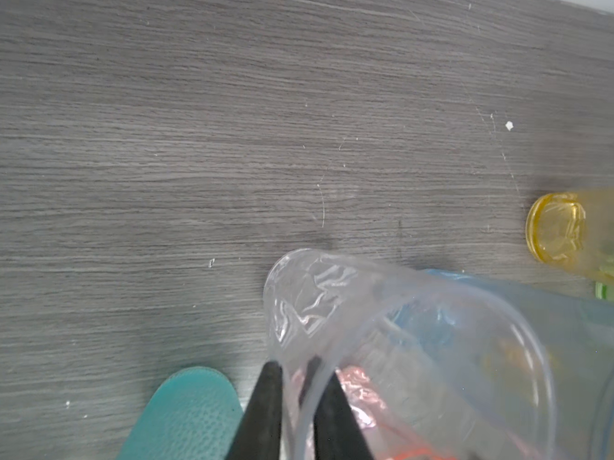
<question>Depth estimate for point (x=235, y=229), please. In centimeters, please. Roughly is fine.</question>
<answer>21</answer>
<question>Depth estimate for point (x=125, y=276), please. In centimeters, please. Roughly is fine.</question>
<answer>19</answer>
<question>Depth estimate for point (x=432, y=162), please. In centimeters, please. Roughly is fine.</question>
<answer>25</answer>
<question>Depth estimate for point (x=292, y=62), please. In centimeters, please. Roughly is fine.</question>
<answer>21</answer>
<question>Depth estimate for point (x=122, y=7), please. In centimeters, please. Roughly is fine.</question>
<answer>18</answer>
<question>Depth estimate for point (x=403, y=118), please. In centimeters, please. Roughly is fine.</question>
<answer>24</answer>
